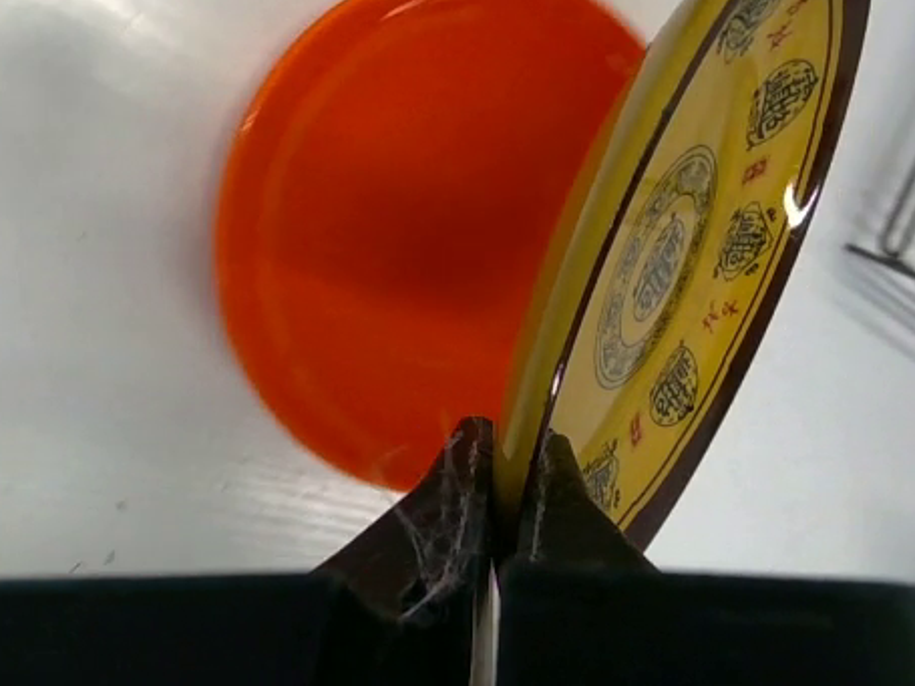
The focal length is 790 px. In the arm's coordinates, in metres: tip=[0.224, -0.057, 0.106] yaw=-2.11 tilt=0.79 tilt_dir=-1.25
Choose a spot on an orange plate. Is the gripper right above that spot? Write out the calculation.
Orange plate: pixel (413, 141)
Spot straight below the gripper: (354, 333)
Offset right in the picture ~ 0.019 m
Offset up in the picture ~ 0.051 m
Picture right, in the arm's axes = (cos(yaw), sin(yaw)) = (cos(-2.11), sin(-2.11)) = (-0.513, -0.858)
Picture up, in the arm's axes = (-sin(yaw), cos(yaw)) = (0.858, -0.513)
Move = offset right * picture right + offset up * picture up = 0.019 * (-0.513, -0.858) + 0.051 * (0.858, -0.513) = (0.034, -0.042) m
Goal = tip + move = (0.224, -0.057) + (0.034, -0.042) = (0.258, -0.099) m
Distance to move = sqrt(0.034**2 + (-0.042)**2) = 0.054 m
Lined up (within 0.02 m)? 0.054 >= 0.02, so no
